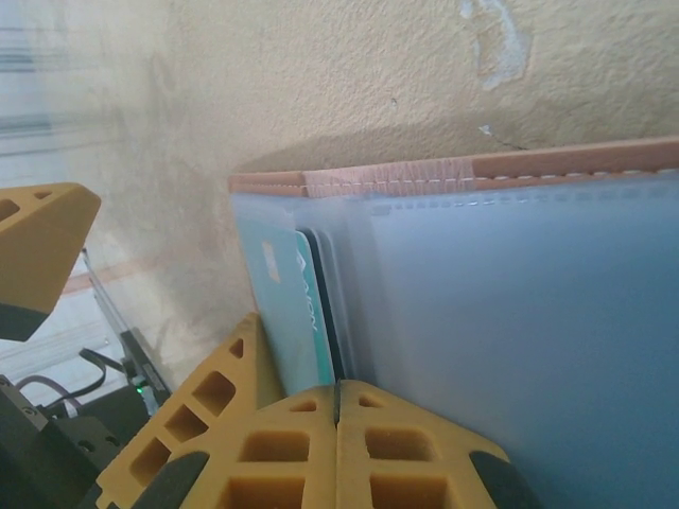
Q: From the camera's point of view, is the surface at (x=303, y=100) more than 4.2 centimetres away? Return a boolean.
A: True
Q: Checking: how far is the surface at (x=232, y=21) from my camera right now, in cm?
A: Its depth is about 11.8 centimetres.
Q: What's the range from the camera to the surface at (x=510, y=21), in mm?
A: About 60 millimetres.
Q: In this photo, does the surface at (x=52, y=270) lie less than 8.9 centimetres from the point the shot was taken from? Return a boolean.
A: False
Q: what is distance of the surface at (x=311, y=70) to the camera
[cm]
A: It's 9.7 centimetres away.
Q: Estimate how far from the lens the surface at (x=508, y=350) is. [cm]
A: Close to 6.9 centimetres.
